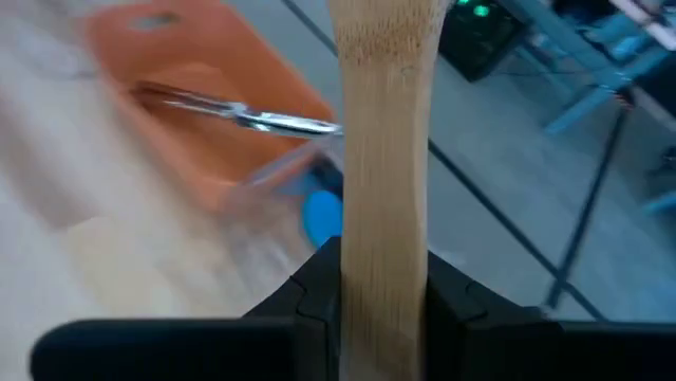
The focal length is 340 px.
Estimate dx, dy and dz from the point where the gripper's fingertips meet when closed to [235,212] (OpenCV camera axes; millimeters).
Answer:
(-106, 0, 207)

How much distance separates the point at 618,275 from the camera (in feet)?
6.70

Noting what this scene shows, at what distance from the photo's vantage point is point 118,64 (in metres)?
0.32

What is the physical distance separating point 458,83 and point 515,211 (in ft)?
3.39

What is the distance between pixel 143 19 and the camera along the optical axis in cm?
31.5

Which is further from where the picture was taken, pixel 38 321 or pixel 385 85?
pixel 38 321

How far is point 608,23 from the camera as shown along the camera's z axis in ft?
8.12

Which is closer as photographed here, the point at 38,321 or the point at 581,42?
the point at 38,321

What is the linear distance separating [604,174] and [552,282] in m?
1.41

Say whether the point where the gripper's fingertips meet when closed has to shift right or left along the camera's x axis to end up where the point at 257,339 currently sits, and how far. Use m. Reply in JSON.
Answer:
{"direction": "left", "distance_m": 0.019}

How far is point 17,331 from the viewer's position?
0.22 metres

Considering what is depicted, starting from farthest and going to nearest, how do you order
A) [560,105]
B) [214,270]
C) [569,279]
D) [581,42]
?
[560,105]
[581,42]
[569,279]
[214,270]

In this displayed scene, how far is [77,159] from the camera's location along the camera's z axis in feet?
0.96

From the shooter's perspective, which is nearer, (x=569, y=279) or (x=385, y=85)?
(x=385, y=85)

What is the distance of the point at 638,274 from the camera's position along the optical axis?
212.9cm

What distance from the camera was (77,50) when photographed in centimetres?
34.4

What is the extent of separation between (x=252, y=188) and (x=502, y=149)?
7.563 feet

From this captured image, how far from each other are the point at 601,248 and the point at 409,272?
8.613ft

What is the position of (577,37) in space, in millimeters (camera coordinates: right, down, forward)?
(1665, -1080, 2394)

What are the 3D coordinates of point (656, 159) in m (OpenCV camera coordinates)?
(2.922, -0.302, 3.154)

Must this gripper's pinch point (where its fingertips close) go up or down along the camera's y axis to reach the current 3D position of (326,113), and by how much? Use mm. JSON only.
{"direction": "up", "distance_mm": 92}

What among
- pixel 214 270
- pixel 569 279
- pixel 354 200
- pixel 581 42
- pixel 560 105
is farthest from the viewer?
pixel 560 105

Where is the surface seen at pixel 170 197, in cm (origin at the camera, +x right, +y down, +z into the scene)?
(-15.1, 0.5, 30.8)

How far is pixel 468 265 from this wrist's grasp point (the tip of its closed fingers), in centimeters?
165.6

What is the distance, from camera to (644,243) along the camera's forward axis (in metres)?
2.34

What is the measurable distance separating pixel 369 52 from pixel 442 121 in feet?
7.23

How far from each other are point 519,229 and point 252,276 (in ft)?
6.34
